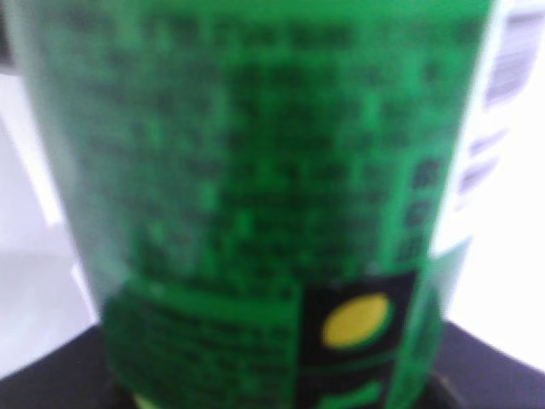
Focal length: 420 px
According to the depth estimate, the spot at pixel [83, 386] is 6.3 cm from the camera.
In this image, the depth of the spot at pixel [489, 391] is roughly 6.2 cm.
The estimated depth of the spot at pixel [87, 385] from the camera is 6.3 cm.
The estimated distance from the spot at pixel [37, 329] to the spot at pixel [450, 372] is 13.6 cm.
